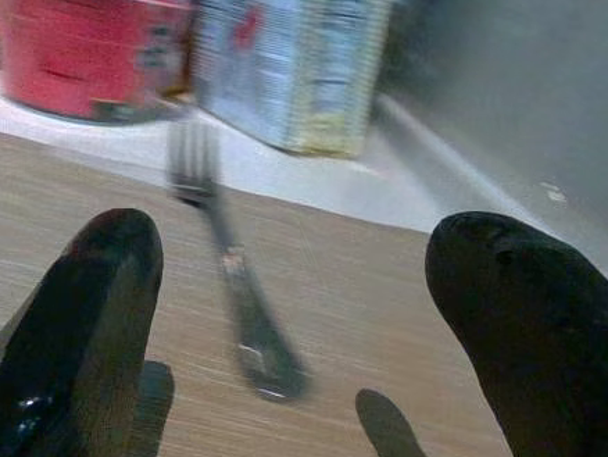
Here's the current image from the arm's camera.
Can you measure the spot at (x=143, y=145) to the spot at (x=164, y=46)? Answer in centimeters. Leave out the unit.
7.0
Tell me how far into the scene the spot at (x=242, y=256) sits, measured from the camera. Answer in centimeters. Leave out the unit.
22.8
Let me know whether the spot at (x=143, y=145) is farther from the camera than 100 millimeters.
yes
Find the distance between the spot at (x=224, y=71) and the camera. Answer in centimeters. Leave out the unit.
42.7
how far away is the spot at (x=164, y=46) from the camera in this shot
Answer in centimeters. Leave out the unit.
35.2
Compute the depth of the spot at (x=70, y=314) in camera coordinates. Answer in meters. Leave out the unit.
0.066
